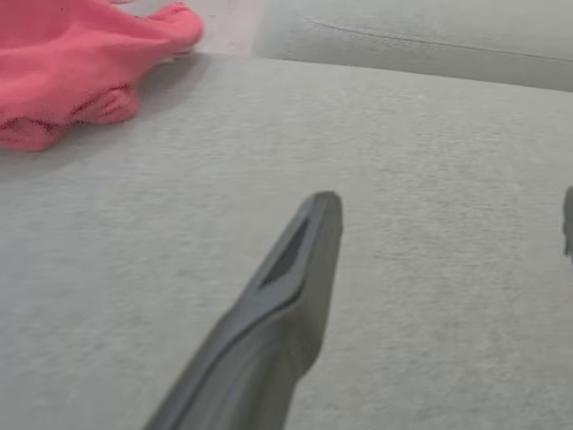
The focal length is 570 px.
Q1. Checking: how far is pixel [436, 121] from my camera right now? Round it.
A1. ~0.33 metres

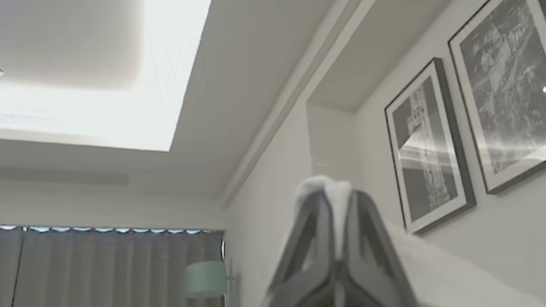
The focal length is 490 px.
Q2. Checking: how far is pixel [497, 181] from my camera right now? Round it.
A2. ~1.47 metres

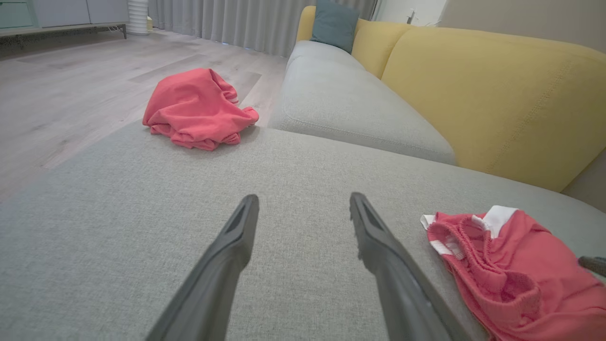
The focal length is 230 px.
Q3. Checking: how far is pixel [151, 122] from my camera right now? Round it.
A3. ~0.34 metres

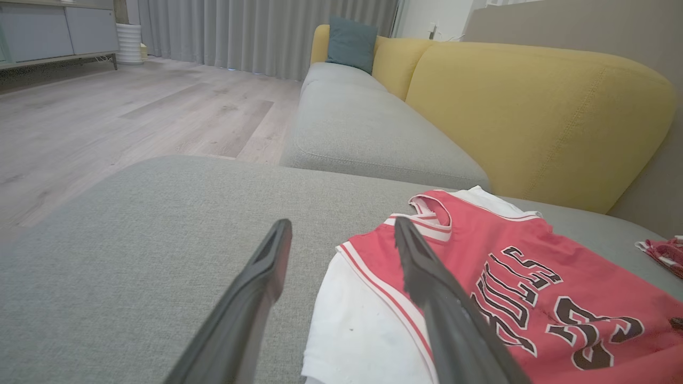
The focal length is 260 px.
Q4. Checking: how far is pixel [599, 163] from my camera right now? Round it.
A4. ~0.60 metres

